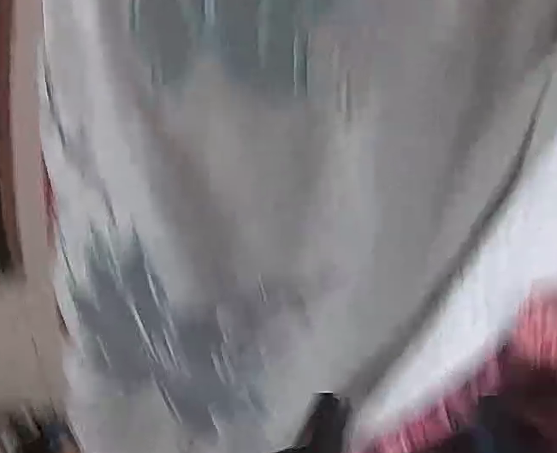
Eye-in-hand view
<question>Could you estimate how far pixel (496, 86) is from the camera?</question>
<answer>18.5 cm or so.</answer>
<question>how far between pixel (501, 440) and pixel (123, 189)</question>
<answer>My estimate is 23.6 cm.</answer>
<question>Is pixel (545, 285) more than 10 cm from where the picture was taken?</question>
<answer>Yes.</answer>
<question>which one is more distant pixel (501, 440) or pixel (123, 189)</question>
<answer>Pixel (123, 189), I'd say.</answer>
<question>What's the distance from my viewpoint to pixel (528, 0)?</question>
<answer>It's roughly 16.2 cm from the lens.</answer>
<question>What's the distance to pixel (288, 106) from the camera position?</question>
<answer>Somewhere near 21.1 cm.</answer>
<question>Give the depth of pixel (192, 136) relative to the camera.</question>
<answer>Roughly 23.5 cm from the viewpoint.</answer>
